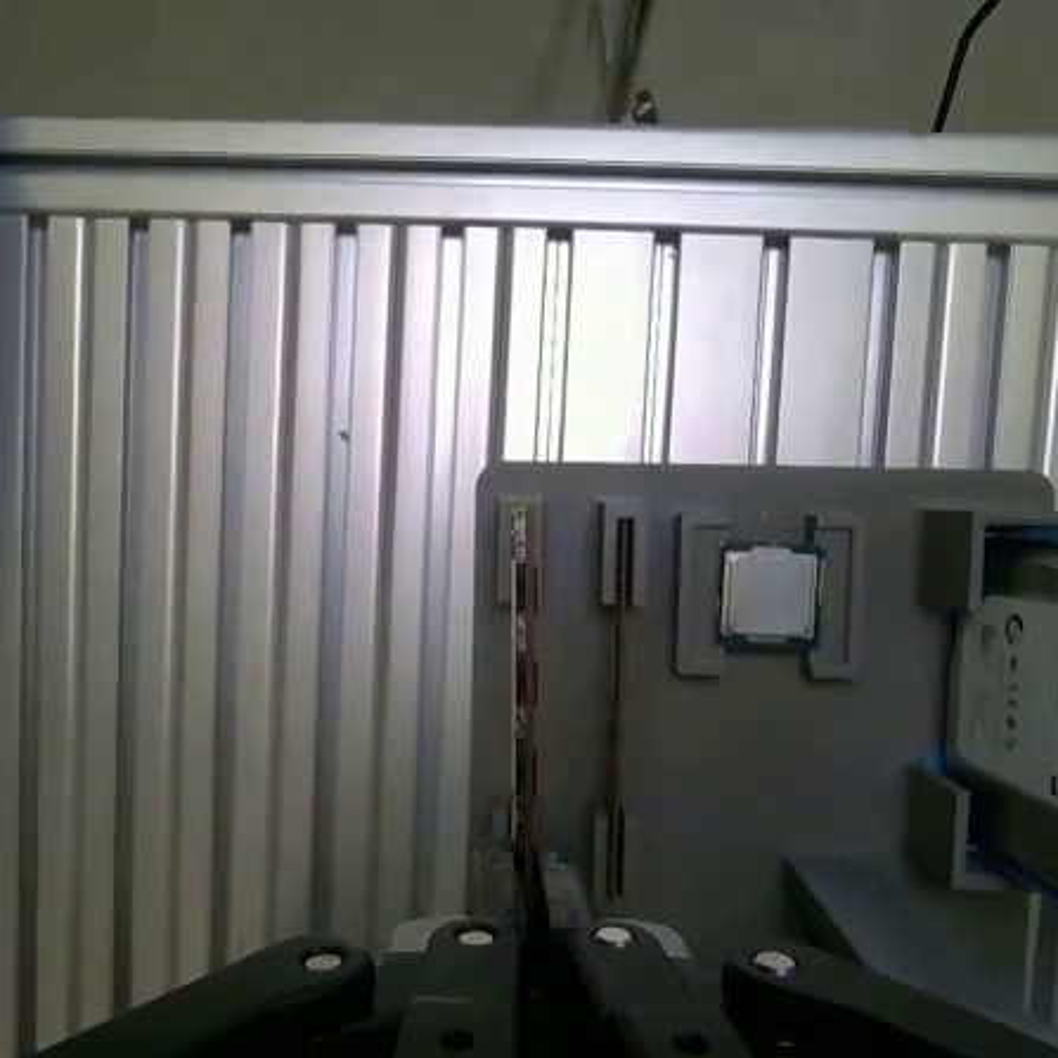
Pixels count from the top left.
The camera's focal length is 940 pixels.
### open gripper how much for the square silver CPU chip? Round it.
3 centimetres.

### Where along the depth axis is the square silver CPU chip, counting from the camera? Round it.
33 centimetres.

